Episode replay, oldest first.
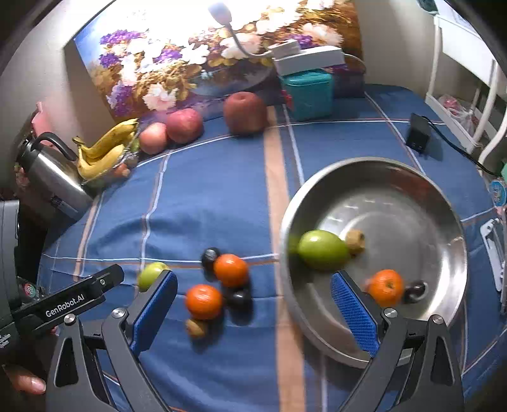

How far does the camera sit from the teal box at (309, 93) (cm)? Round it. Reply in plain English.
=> Looking through the camera, the teal box at (309, 93) is about 26 cm away.
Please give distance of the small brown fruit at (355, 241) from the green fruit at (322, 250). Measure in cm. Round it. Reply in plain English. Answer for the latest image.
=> The green fruit at (322, 250) lies at a distance from the small brown fruit at (355, 241) of about 4 cm.
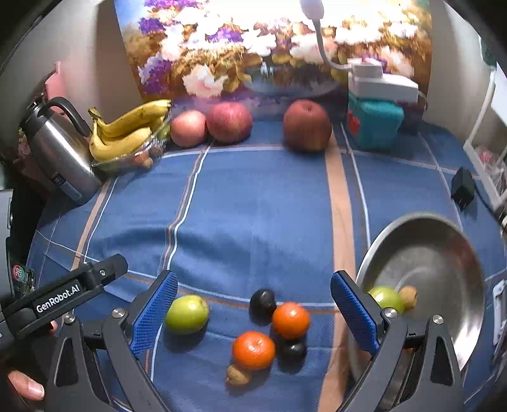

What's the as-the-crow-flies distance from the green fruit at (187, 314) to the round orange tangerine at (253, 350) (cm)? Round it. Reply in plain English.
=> Measured point to point, the green fruit at (187, 314) and the round orange tangerine at (253, 350) are 7 cm apart.
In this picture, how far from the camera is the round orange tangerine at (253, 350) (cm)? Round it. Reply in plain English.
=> The camera sees the round orange tangerine at (253, 350) at a depth of 14 cm.
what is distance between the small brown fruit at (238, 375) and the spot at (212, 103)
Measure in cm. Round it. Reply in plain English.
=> Between the small brown fruit at (238, 375) and the spot at (212, 103), the distance is 42 cm.
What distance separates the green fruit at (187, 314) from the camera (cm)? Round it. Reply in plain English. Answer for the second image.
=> The camera sees the green fruit at (187, 314) at a depth of 16 cm.
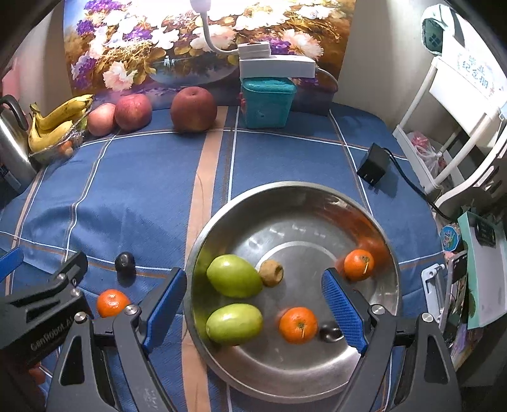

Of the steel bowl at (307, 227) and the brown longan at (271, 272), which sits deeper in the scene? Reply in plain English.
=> Between the steel bowl at (307, 227) and the brown longan at (271, 272), the more distant from the lens is the steel bowl.
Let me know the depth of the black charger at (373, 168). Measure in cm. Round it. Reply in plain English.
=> From where the picture was taken, the black charger at (373, 168) is about 25 cm away.
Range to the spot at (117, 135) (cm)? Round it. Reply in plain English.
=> The camera depth at the spot at (117, 135) is 28 cm.
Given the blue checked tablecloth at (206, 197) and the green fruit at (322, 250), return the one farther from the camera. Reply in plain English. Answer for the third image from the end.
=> Between the blue checked tablecloth at (206, 197) and the green fruit at (322, 250), the more distant from the lens is the blue checked tablecloth.
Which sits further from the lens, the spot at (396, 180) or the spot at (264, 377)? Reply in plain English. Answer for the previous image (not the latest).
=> From the camera's viewpoint, the farther of the spot at (264, 377) and the spot at (396, 180) is the spot at (396, 180).
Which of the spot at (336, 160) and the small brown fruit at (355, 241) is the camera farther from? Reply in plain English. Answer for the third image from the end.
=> Looking at the spot at (336, 160) and the small brown fruit at (355, 241), the one further back is the spot at (336, 160).
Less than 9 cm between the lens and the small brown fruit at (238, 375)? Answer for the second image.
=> no
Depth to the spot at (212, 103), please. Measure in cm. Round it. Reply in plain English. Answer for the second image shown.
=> From where the picture was taken, the spot at (212, 103) is about 32 cm away.
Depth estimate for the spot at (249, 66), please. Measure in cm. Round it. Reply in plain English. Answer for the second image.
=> The spot at (249, 66) sits 26 cm from the camera.
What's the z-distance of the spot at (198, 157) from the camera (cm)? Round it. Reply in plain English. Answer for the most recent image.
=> The estimated depth of the spot at (198, 157) from the camera is 26 cm.
